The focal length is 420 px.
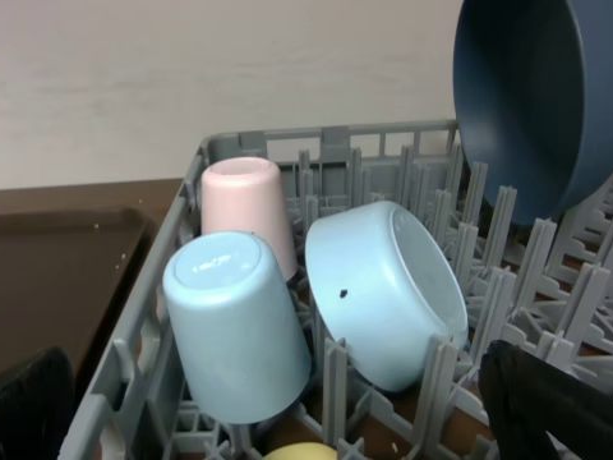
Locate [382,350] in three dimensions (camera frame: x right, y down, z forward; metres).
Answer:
(0.039, 0.063, 0.221)

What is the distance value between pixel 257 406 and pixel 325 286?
7.2cm

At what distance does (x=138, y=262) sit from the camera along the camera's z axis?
16.58 inches

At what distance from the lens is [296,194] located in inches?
19.87

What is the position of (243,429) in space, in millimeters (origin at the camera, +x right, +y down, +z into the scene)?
(-35, 112, 229)

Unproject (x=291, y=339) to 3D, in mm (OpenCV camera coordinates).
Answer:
(-8, 57, 218)

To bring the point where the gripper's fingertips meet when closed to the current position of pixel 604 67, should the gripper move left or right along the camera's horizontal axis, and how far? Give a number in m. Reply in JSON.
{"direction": "right", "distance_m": 0.168}

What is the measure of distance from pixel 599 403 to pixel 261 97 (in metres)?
0.543

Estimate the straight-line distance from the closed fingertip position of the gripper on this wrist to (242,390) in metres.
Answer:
0.124

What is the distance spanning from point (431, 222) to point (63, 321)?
366 millimetres

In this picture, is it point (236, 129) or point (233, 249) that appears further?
point (236, 129)

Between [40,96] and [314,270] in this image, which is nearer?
[314,270]

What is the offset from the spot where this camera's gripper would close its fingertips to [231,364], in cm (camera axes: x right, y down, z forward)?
(-2.7, 3.1, 10.3)

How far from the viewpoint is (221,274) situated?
0.627 feet

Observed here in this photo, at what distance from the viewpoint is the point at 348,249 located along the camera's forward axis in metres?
0.232

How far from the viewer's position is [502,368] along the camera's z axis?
0.085 meters

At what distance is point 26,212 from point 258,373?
447 mm

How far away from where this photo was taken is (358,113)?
0.582m

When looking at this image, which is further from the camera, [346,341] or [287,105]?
[287,105]

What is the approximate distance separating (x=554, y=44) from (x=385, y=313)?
26.2cm

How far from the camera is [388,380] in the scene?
23.2 centimetres

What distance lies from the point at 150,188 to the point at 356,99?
315 millimetres

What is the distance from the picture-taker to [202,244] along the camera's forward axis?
210 millimetres

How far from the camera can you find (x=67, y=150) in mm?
570

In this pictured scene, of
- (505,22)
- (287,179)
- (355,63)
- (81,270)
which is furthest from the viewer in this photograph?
(355,63)

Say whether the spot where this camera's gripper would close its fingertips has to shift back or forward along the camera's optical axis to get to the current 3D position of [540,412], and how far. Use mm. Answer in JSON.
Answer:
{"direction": "back", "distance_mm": 21}

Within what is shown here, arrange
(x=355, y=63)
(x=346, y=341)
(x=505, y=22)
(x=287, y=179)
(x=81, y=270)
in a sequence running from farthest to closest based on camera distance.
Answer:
(x=355, y=63) → (x=287, y=179) → (x=81, y=270) → (x=505, y=22) → (x=346, y=341)
